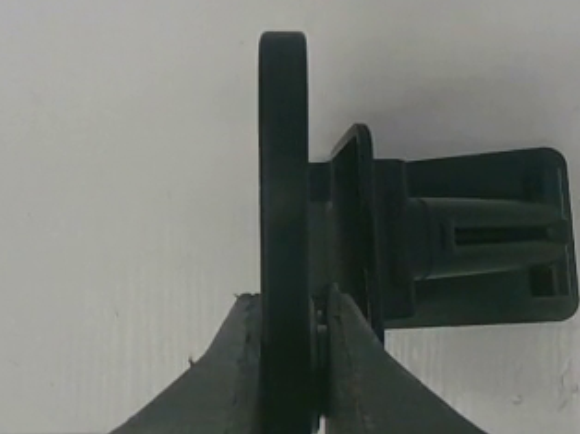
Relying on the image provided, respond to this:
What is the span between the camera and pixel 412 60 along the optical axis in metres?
0.315

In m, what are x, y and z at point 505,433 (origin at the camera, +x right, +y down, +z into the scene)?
(0.089, 0.089, 0.294)

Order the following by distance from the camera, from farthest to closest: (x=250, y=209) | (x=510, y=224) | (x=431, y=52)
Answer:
(x=250, y=209) → (x=431, y=52) → (x=510, y=224)

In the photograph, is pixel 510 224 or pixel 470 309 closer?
pixel 510 224

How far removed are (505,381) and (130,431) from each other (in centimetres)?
24.1

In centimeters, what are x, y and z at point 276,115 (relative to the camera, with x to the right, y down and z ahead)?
(-0.2, -1.7, 12.1)

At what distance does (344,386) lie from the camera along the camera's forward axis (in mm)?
96

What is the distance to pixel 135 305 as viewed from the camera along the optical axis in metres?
0.350

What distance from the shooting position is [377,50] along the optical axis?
320 millimetres

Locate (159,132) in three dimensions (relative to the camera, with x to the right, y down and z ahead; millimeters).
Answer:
(-63, -41, 351)

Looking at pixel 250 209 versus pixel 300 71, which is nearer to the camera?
pixel 300 71

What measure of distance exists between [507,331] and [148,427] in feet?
0.786

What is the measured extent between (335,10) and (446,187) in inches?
3.83

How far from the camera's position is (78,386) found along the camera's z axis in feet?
1.170

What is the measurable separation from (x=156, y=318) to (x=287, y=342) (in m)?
0.237

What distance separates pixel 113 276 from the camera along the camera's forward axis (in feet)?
1.162

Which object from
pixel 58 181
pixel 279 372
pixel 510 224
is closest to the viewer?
pixel 279 372

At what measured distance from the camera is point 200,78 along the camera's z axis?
34.6cm

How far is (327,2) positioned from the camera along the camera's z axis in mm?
329

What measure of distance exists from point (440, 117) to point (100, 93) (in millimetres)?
169

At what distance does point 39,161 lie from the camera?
1.218 feet

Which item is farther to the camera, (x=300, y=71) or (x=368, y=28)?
(x=368, y=28)

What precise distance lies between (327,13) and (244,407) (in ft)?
0.874
